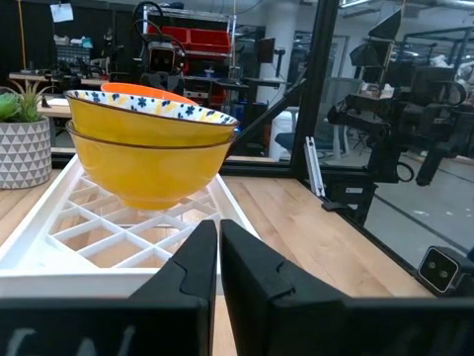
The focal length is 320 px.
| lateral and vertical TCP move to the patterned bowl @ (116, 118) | 0.05 meters to the left / 0.03 meters up |
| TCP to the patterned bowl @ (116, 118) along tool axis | 0.08 meters |
